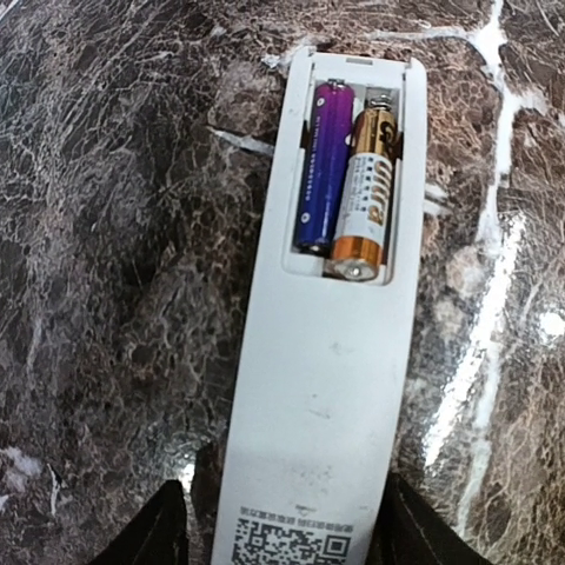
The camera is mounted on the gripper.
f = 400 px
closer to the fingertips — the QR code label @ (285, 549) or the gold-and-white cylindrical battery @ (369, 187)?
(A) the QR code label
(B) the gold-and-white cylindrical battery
(A)
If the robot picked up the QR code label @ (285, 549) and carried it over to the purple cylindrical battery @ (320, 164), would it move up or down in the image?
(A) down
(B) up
(B)
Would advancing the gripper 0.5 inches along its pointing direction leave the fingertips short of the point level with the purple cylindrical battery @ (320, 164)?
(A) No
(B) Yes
(B)
